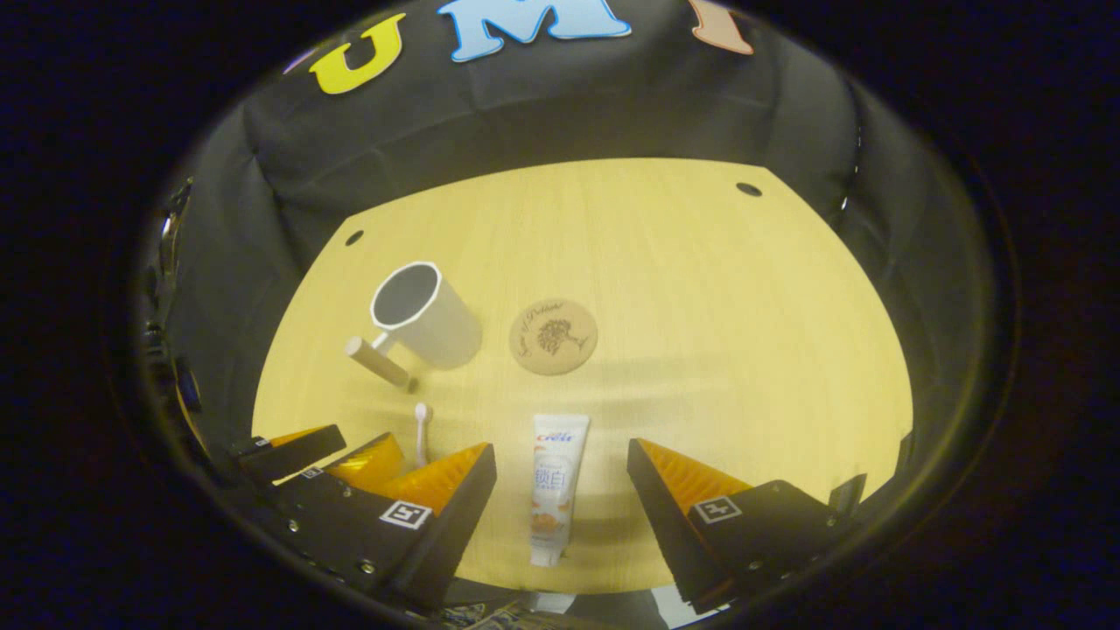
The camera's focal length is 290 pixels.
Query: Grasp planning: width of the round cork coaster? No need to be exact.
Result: around 95 millimetres
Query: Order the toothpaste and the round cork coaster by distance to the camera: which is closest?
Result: the toothpaste
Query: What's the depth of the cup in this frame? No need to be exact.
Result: around 221 millimetres
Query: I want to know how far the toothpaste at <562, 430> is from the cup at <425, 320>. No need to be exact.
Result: around 157 millimetres
